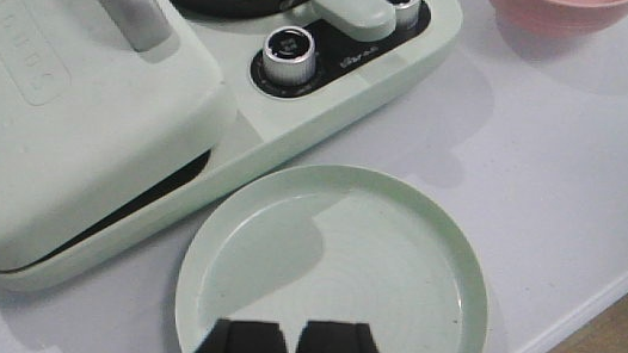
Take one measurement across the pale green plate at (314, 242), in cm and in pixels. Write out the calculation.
Real size ≈ 18.3 cm
Edge pixels: (193, 238), (486, 322)
Size in the image = √((486 − 193)² + (322 − 238)²) = 305 px
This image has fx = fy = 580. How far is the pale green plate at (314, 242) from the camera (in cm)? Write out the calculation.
Distance = focal length × real size / size in the image = 580 × 18.3 / 305 = 34.8 cm
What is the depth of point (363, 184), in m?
0.391
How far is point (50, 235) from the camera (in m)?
0.303
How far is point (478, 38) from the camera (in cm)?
47.1
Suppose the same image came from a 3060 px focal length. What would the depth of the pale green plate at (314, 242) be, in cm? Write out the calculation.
Distance = focal length × real size / size in the image = 3060 × 18.3 / 305 = 183.6 cm
